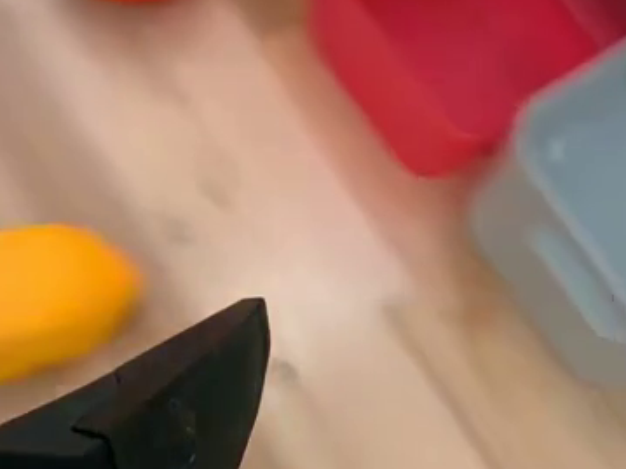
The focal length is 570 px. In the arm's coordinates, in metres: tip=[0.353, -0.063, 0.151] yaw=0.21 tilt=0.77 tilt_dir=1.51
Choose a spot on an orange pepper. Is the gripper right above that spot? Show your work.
Orange pepper: at (7, 304)
Going straight down, the gripper lands at: (333, 397)
Gap right in the picture ~ -0.115 m
Gap up in the picture ~ 0.020 m
Picture right, in the arm's axes = (cos(yaw), sin(yaw)) = (cos(0.21), sin(0.21)) = (0.978, 0.208)
Picture up, in the arm's axes = (-sin(yaw), cos(yaw)) = (-0.208, 0.978)
Move = gap right * picture right + gap up * picture up = -0.115 * (0.978, 0.208) + 0.020 * (-0.208, 0.978) = (-0.117, -0.004) m
New position = tip + move = (0.353, -0.063) + (-0.117, -0.004) = (0.236, -0.067) m
Distance to move = sqrt((-0.117)**2 + (-0.004)**2) = 0.117 m
Lined up (within 0.02 m)? 0.117 >= 0.02, so no
